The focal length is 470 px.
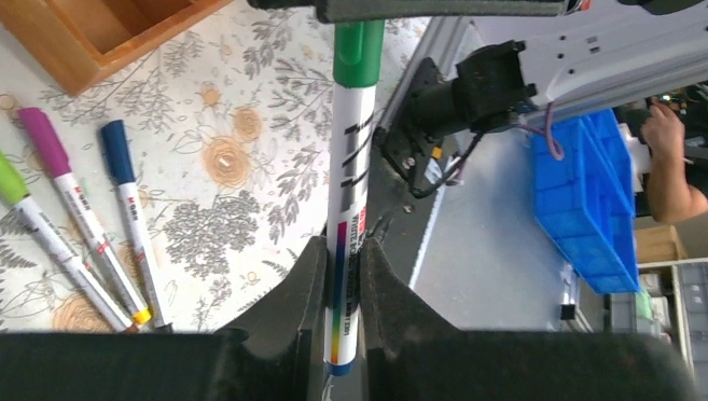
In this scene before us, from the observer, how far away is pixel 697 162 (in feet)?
4.458

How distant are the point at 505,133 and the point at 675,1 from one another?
1.897ft

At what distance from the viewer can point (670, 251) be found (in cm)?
386.7

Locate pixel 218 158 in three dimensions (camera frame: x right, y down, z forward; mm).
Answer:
(-105, -32, 357)

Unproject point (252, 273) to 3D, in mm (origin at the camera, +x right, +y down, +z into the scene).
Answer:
(-78, 56, 361)

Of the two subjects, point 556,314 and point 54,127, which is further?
point 556,314

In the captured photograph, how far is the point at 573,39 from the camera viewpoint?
1.430 ft

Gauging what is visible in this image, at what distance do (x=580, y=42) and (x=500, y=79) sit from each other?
7.9 centimetres

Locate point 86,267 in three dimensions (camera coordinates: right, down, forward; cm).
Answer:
(-15.5, 3.9, 26.8)

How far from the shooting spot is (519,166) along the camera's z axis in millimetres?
814

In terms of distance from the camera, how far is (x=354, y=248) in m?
0.122

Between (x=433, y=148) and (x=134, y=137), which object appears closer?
(x=134, y=137)

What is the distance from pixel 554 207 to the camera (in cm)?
77.9

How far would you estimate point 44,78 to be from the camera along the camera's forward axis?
0.275 meters

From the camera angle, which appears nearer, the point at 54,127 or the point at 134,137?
the point at 54,127

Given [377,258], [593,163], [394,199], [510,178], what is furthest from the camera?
[593,163]

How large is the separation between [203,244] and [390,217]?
22.3cm

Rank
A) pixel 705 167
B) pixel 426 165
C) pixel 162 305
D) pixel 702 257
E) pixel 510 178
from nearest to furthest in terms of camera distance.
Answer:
pixel 162 305
pixel 426 165
pixel 510 178
pixel 705 167
pixel 702 257

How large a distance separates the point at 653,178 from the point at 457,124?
111.4cm

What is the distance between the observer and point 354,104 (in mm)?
105

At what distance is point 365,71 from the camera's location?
102mm

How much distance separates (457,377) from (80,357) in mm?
26

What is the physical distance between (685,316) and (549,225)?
11.641ft
